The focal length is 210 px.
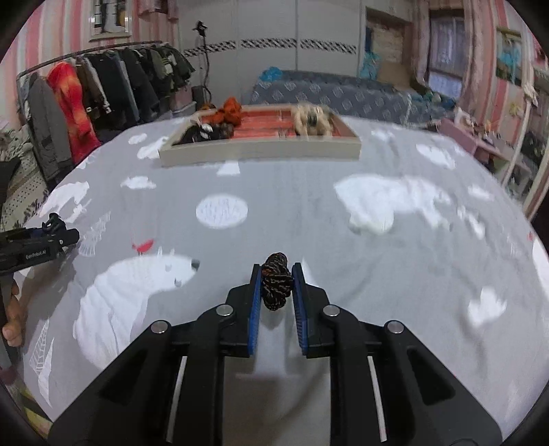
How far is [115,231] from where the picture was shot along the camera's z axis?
0.208 m

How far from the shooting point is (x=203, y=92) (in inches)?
107.41

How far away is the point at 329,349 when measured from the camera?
0.061 metres

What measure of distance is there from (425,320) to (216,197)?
254 mm

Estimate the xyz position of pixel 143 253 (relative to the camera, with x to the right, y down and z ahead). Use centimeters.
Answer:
(-13.3, 3.5, 18.4)

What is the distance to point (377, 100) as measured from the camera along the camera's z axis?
133.3cm

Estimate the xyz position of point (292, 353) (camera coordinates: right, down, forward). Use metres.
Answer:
(0.012, 0.089, 0.118)

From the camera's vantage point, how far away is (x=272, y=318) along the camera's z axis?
0.139 metres

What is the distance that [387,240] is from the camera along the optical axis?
0.190m

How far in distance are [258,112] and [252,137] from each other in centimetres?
14.1

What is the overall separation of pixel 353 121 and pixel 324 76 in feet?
9.624

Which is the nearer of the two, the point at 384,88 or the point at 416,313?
the point at 416,313

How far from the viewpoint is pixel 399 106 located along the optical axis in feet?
4.367

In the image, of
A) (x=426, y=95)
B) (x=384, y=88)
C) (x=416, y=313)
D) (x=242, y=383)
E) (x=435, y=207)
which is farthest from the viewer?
(x=384, y=88)

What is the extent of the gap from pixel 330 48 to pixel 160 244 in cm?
368.6

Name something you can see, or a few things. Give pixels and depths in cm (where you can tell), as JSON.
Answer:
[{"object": "shallow beige tray", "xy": [260, 151], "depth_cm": 30.9}, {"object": "small dark braided hair tie", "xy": [276, 284]}]

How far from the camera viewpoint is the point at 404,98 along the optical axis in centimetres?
130.0

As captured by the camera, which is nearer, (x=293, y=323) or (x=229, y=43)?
(x=293, y=323)
